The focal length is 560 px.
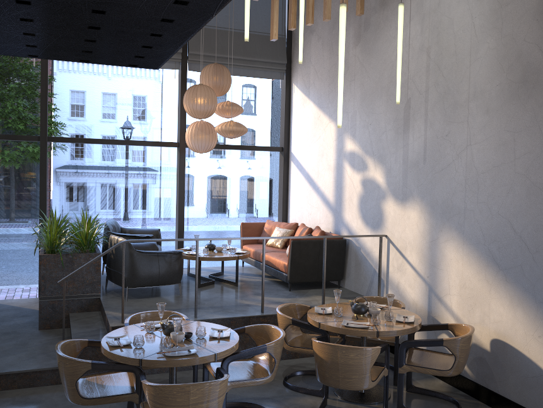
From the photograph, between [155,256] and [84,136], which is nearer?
[155,256]

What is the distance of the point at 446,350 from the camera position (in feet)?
19.0

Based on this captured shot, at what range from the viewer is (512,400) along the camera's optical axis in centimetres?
496

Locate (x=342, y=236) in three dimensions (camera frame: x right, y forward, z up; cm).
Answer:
(84, 662, -38)

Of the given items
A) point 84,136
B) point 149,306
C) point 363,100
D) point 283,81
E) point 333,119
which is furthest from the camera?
point 84,136

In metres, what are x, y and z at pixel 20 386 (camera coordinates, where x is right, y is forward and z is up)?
(-2.39, 5.39, -1.73)

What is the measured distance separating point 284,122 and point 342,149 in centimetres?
202

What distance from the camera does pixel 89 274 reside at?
6880mm

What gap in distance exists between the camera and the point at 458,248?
5615 millimetres

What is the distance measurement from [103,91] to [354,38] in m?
19.5

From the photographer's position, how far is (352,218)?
7624 mm

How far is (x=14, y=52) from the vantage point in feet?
3.25

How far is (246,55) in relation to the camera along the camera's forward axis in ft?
30.4

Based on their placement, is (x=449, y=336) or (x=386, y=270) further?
(x=386, y=270)

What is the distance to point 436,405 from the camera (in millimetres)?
5191

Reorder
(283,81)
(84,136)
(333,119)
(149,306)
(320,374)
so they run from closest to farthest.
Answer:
(320,374)
(149,306)
(333,119)
(283,81)
(84,136)

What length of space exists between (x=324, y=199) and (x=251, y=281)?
163 centimetres

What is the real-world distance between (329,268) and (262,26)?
14.3 ft

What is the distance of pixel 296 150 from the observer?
370 inches

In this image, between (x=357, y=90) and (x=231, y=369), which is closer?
(x=231, y=369)

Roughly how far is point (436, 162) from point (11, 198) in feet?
64.8

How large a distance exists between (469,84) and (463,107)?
23 cm

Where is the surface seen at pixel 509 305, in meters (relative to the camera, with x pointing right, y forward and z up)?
(2.13, 4.99, -0.91)
